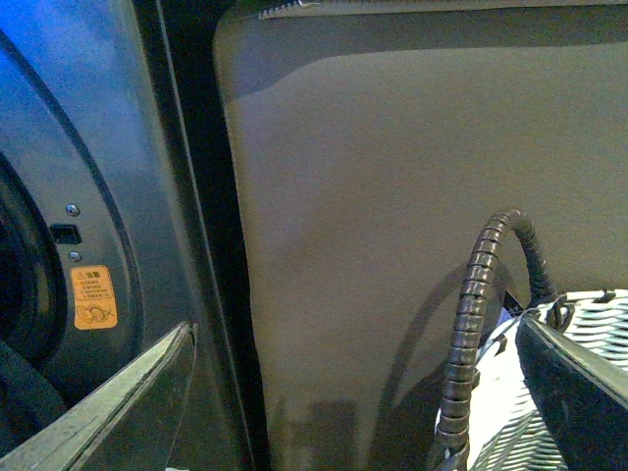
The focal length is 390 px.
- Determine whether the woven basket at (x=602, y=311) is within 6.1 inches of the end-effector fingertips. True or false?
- false
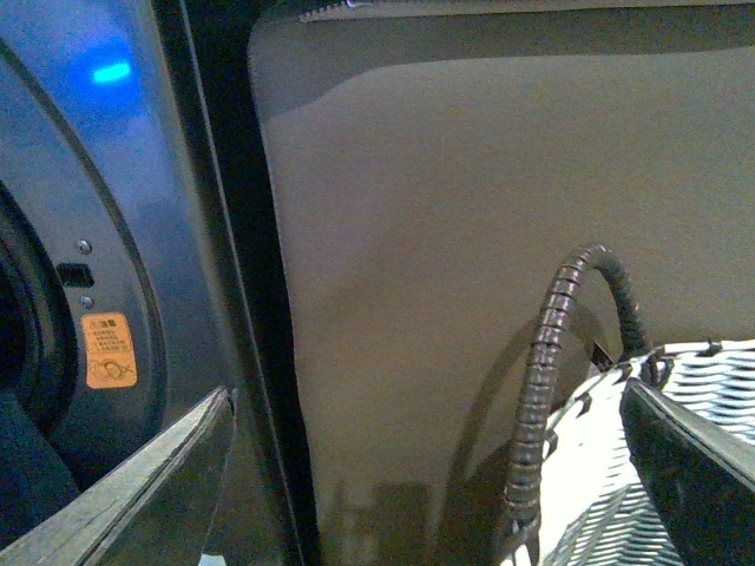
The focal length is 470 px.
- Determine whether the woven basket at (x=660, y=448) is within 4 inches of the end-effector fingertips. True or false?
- true
